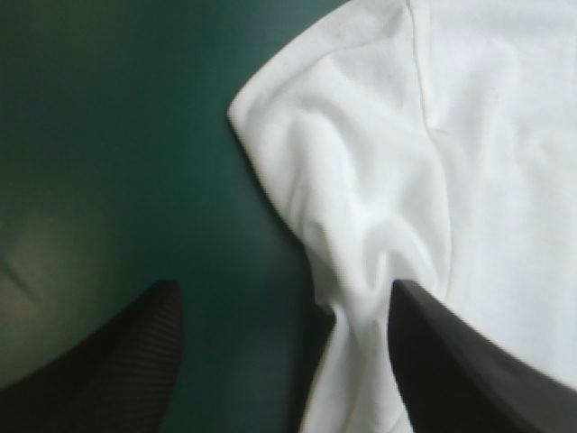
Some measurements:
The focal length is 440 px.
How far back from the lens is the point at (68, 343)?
approx. 18.3 cm
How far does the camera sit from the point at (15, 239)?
approx. 18.6 cm
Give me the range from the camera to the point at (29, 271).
approx. 18.5 cm
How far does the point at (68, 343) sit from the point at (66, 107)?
approx. 9.9 cm
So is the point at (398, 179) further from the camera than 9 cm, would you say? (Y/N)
Y
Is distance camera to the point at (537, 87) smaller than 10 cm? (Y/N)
N
